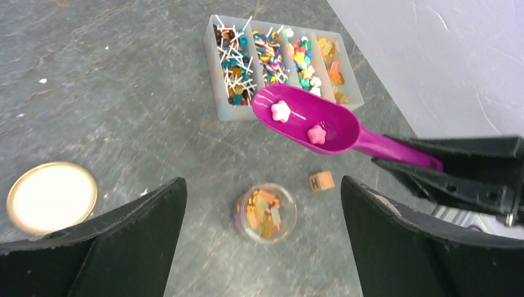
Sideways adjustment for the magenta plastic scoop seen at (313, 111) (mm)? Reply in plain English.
To line the gripper up with the magenta plastic scoop seen at (313, 111), it needs to move 57 millimetres right.
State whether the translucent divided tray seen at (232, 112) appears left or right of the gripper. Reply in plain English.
Compared with the jaws, the translucent divided tray seen at (232, 112) is off to the left.
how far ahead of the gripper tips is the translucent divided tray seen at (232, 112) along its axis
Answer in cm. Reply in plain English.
The forward offset of the translucent divided tray seen at (232, 112) from the gripper's fingertips along the tool axis is 23.6 centimetres.
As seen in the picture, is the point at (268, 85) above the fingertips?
Yes.
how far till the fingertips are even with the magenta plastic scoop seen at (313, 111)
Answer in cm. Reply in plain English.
The forward distance from the fingertips along the gripper's axis to the magenta plastic scoop seen at (313, 111) is 14.8 centimetres.
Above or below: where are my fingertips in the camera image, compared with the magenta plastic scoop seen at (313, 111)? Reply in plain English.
In the camera image, the fingertips are below the magenta plastic scoop seen at (313, 111).
